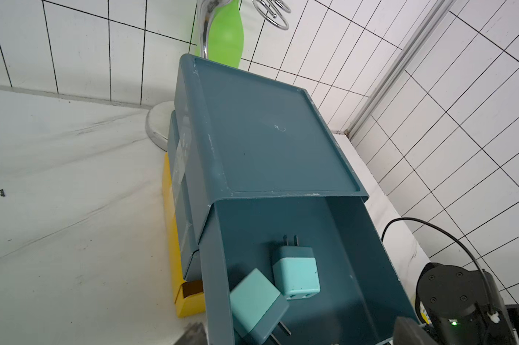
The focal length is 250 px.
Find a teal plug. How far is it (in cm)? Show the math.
Location: (296, 274)
Endpoints: (273, 270), (316, 263)
Size in pixels = √((316 - 273)² + (270 - 263)²) = 44 px
Actual size ≈ 4.4 cm
Depth = focal length · actual size / size in pixels = 250 · 4.4 / 44 = 25.0 cm
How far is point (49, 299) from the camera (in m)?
0.275
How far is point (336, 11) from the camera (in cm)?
58.6
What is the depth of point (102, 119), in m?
0.451
